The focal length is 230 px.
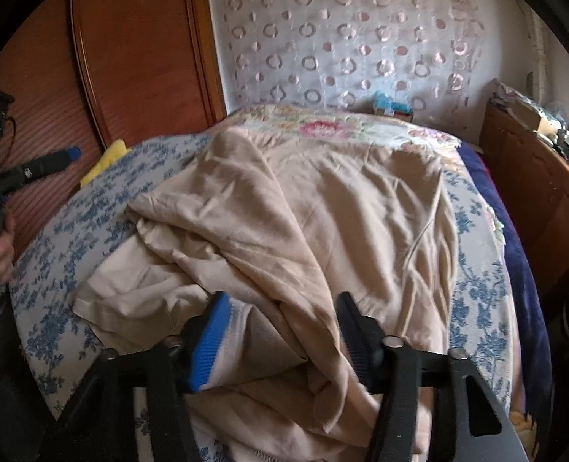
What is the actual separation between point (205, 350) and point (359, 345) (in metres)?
0.05

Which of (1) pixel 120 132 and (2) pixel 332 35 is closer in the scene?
(1) pixel 120 132

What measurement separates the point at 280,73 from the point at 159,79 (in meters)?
1.25

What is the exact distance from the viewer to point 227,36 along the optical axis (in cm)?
157.0

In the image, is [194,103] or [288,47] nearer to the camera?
[194,103]

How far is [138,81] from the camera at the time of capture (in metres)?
0.73

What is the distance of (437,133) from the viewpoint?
3.632 ft

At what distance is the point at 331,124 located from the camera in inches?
47.35

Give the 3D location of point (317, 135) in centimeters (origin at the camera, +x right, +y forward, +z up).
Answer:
(16.2, 110.3, 46.8)

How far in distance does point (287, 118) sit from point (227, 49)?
1.20 meters

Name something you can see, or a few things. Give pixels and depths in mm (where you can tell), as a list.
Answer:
- yellow cushion (108,156): 580 mm
- beige garment (303,214)
- blue-flowered bed cover (75,225)

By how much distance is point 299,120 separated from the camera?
125.8 centimetres

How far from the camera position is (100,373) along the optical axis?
47mm

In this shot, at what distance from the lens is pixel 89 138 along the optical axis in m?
0.61

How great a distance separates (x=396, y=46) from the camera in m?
1.25

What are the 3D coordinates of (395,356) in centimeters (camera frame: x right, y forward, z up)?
(3.4, 6.0, -3.8)

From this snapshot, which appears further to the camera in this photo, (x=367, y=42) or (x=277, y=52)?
(x=277, y=52)

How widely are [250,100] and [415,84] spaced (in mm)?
1499
